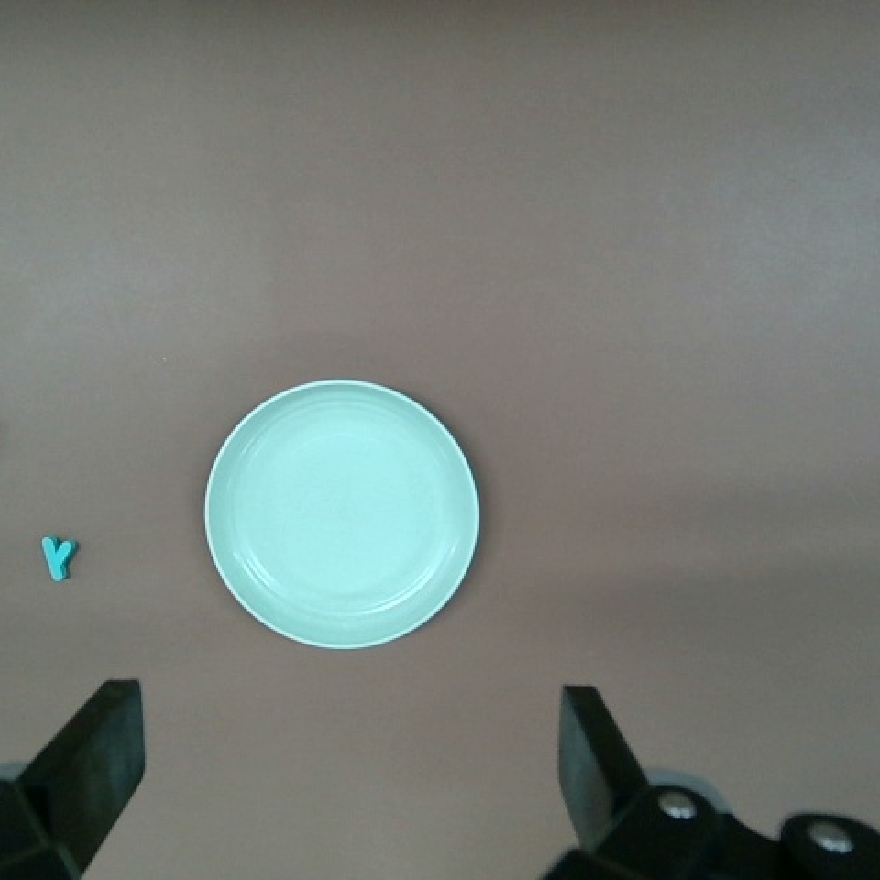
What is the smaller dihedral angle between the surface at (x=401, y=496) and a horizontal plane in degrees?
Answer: about 2 degrees
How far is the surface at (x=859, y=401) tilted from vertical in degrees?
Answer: about 90 degrees
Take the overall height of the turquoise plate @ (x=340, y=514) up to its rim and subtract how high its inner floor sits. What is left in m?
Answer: about 0.019 meters
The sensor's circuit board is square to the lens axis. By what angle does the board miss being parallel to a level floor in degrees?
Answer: about 7 degrees
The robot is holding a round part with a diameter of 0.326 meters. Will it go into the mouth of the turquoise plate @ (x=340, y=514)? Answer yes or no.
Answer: no
